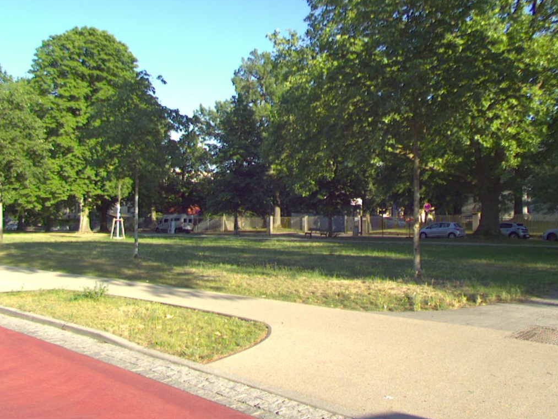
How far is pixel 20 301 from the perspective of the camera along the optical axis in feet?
32.0

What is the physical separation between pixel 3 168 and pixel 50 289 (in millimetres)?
14438

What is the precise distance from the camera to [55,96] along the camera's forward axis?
164 feet

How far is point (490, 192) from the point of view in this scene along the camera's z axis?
31110 millimetres

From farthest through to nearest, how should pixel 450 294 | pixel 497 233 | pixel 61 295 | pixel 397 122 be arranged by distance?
1. pixel 497 233
2. pixel 61 295
3. pixel 397 122
4. pixel 450 294

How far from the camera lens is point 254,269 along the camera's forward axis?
14.3 m

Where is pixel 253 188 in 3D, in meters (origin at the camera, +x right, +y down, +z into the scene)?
(-2.08, -1.64, 43.66)

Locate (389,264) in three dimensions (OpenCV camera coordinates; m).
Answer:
(3.08, 1.50, 15.52)

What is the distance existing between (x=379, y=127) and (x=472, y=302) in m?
3.54

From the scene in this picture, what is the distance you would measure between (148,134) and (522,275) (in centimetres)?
1201

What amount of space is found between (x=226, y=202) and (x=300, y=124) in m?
17.4

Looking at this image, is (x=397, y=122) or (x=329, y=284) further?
(x=329, y=284)

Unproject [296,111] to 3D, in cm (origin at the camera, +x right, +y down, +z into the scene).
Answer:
(88, -484, 2787)

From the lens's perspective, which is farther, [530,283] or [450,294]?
[530,283]

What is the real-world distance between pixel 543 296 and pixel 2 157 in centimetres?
2107

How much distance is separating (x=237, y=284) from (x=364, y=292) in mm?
2982

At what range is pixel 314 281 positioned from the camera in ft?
36.6

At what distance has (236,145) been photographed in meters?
43.0

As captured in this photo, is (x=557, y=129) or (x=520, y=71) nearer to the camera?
(x=520, y=71)

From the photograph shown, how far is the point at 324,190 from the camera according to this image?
121ft

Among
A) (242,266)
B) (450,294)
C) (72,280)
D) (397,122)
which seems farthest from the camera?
(242,266)

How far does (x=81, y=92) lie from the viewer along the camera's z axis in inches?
1889

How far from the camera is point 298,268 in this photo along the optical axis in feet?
47.6
